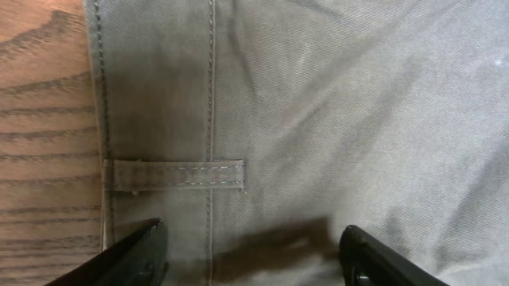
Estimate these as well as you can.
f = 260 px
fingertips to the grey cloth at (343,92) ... 7 cm
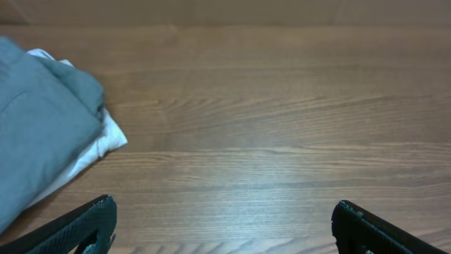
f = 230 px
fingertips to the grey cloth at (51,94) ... 42 cm
